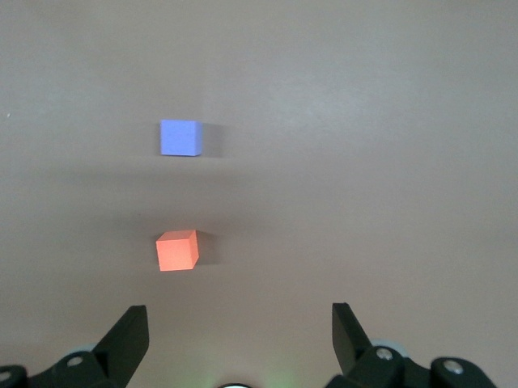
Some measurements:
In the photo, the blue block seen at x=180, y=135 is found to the left of the gripper.
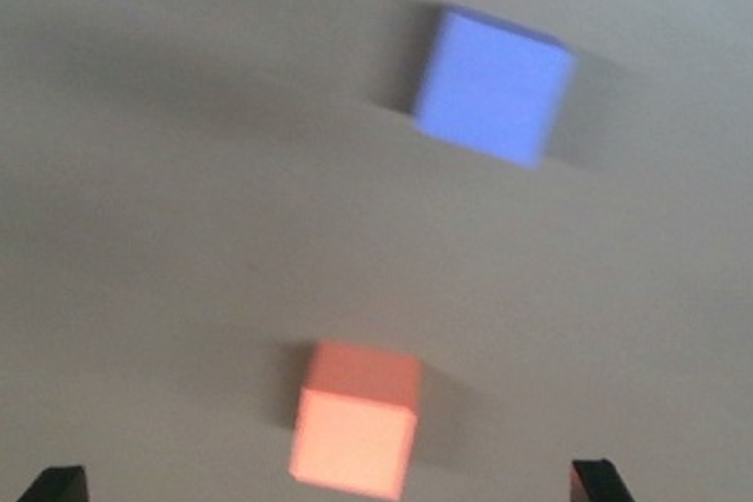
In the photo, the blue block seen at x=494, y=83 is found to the right of the gripper.
